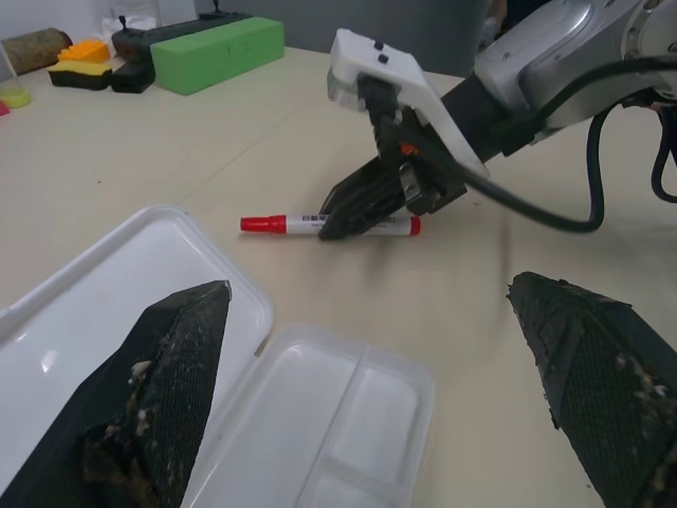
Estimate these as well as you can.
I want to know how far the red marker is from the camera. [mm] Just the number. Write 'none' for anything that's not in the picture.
300

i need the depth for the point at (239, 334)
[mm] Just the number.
218

